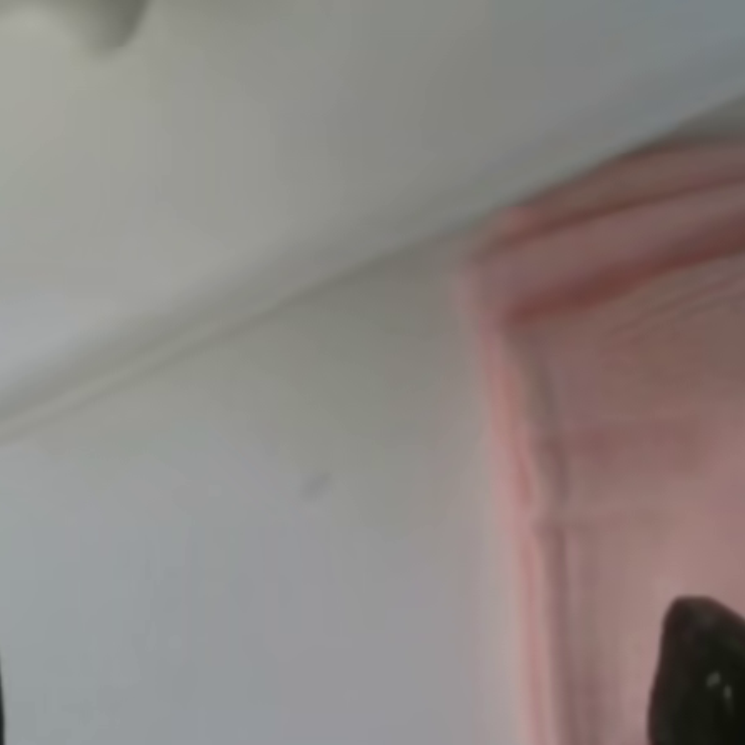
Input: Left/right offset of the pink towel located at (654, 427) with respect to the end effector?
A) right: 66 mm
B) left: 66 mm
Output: A
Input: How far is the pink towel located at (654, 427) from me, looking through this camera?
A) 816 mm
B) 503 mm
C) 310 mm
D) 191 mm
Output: D
